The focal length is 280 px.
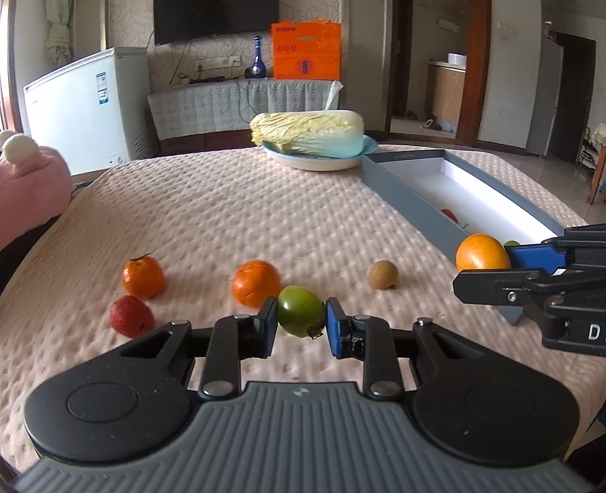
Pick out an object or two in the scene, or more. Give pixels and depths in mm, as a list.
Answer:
- wrinkled orange [256, 283]: 208 mm
- smooth orange [482, 253]: 135 mm
- red fruit [131, 316]: 177 mm
- green fruit [301, 311]: 142 mm
- small brown fruit [383, 274]: 231 mm
- pink quilted tablecloth [235, 212]: 341 mm

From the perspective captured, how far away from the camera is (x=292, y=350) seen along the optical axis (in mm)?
190

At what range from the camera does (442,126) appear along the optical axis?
289.9 centimetres

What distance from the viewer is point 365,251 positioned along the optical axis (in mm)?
281

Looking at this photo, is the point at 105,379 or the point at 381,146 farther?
the point at 381,146

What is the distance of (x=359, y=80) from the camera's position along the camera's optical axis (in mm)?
1913

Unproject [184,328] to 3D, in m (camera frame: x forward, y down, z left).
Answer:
(0.090, 0.032, 0.041)

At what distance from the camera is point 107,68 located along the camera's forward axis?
111.6 centimetres

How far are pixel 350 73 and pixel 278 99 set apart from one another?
704mm

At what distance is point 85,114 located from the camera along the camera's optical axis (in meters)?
1.235

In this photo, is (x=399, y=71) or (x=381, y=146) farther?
(x=399, y=71)

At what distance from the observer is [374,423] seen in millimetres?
48

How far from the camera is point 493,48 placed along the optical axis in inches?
67.43

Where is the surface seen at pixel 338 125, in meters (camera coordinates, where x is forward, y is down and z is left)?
(0.437, -0.184, -0.059)

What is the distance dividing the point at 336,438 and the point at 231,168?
0.459 meters

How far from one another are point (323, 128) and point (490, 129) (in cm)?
273.7

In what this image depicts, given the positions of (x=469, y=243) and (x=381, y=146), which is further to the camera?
(x=381, y=146)

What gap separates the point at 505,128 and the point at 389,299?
3.107 metres
